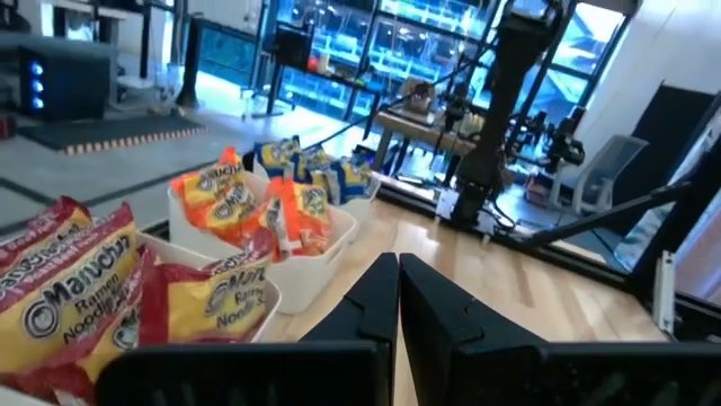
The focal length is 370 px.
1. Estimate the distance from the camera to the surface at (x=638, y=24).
323 cm.
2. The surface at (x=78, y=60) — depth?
276 cm.
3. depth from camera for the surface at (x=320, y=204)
43 cm.
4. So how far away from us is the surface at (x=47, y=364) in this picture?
20 cm.
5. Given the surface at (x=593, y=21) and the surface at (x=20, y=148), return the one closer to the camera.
The surface at (x=20, y=148).
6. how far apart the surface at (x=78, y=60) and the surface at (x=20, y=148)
90 cm.
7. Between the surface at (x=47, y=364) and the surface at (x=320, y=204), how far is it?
28 cm.
